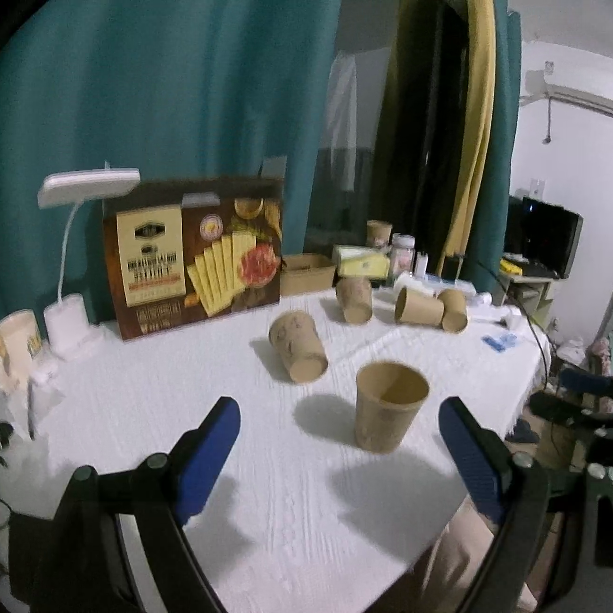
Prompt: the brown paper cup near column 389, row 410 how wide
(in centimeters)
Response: 6 centimeters

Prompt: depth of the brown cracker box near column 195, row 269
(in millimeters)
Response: 454 millimeters

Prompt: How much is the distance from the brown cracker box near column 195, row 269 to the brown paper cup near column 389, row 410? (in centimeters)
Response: 40 centimeters

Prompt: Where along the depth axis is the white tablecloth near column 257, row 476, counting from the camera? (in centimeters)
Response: 25 centimeters

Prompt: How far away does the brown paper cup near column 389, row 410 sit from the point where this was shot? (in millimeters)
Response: 254 millimeters

